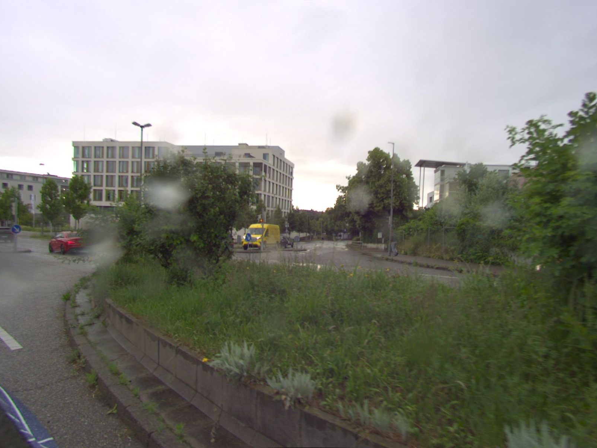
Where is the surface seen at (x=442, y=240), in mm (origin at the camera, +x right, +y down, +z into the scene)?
(8570, 946, 21838)

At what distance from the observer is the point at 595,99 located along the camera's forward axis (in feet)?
9.41

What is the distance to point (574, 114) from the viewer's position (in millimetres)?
3217

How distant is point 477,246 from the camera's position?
56.6 ft

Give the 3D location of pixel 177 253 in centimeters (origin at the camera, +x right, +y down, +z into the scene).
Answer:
(-179, 42, 557)

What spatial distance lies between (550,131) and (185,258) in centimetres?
483

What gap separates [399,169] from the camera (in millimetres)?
40113

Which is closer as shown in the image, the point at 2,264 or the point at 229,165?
the point at 229,165

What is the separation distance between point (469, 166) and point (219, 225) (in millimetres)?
61941

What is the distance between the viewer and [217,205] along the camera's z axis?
604cm

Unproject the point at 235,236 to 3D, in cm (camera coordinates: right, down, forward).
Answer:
(-100, 20, 600)

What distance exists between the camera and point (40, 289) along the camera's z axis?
9804 mm

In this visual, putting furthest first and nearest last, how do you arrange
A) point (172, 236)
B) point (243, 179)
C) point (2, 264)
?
point (2, 264)
point (243, 179)
point (172, 236)

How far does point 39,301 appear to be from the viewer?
26.5 ft

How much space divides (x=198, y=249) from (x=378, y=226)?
119ft

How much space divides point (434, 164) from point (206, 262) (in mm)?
71964

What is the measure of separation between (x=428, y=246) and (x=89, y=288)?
1926cm

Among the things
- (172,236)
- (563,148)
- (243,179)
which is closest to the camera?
(563,148)

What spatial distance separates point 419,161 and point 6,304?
229 ft

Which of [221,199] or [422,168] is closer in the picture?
[221,199]

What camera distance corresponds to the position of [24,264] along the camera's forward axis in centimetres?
1745

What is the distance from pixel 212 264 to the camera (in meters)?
5.93
